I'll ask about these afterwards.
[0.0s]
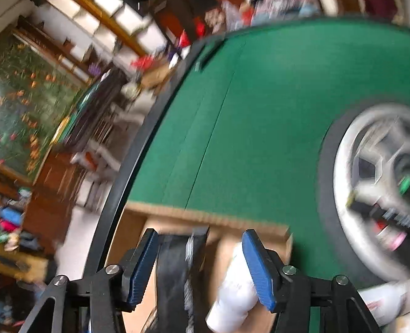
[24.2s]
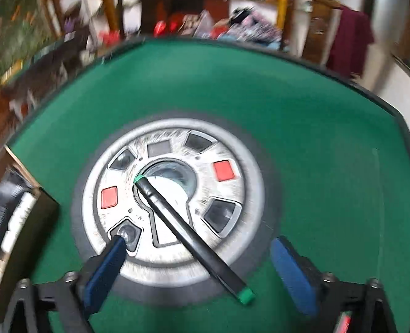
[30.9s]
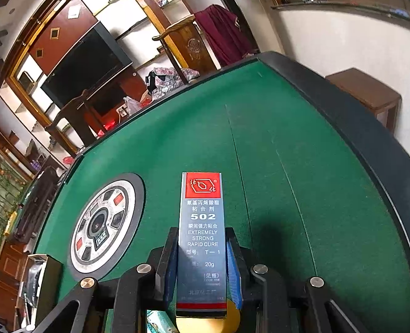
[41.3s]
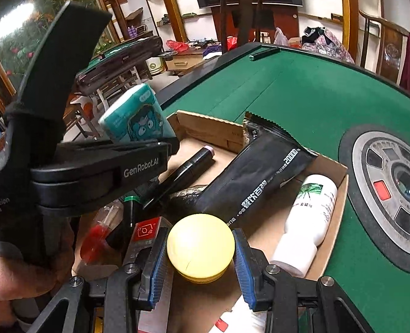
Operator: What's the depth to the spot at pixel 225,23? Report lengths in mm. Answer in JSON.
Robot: {"result_mm": 698}
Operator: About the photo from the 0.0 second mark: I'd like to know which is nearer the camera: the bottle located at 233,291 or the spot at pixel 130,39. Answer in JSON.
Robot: {"result": "bottle located at 233,291"}
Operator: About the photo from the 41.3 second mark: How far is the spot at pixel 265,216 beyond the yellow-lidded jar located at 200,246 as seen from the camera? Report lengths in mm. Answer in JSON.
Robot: {"result_mm": 48}
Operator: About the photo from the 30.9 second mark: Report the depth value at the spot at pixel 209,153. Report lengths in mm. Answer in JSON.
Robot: {"result_mm": 269}
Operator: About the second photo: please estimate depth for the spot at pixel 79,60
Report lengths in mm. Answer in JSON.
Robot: {"result_mm": 2041}
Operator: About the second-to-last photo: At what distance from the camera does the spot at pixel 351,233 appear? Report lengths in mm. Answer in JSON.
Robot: {"result_mm": 112}
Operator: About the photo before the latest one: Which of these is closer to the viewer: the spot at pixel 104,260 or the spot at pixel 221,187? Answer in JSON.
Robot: {"result": "spot at pixel 221,187"}
